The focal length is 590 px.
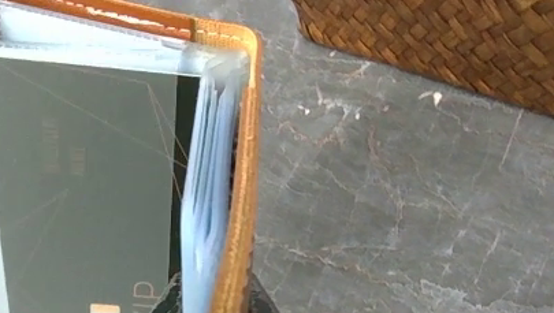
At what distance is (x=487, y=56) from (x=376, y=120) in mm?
67

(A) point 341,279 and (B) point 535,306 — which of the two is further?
(A) point 341,279

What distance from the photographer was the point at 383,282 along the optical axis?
276 mm

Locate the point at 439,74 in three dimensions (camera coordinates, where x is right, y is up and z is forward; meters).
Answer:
(0.084, 0.042, 0.322)

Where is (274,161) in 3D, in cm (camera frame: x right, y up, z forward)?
(-0.2, -0.4, 34.0)

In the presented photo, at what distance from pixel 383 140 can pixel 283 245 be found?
3.04 inches

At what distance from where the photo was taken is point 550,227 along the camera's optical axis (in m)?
0.26

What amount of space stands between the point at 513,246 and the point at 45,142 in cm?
21.1

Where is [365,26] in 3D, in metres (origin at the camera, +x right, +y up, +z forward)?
(0.047, 0.069, 0.331)

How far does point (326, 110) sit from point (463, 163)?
0.281ft

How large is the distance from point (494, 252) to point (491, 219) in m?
0.02

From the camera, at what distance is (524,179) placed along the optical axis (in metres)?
0.28

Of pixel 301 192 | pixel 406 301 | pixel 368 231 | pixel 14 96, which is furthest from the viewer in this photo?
pixel 301 192

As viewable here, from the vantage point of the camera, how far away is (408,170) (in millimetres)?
305

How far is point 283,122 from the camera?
1.161 ft

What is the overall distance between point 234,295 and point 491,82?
0.788ft

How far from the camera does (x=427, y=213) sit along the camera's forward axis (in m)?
0.29

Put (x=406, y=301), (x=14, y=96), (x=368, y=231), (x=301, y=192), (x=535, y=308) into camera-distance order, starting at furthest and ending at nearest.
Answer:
(x=301, y=192) > (x=368, y=231) > (x=406, y=301) > (x=535, y=308) > (x=14, y=96)

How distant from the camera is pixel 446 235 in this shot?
278 millimetres

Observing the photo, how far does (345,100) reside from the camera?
0.35 metres

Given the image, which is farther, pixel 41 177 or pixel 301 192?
pixel 301 192

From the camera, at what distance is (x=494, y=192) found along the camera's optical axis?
0.927 ft
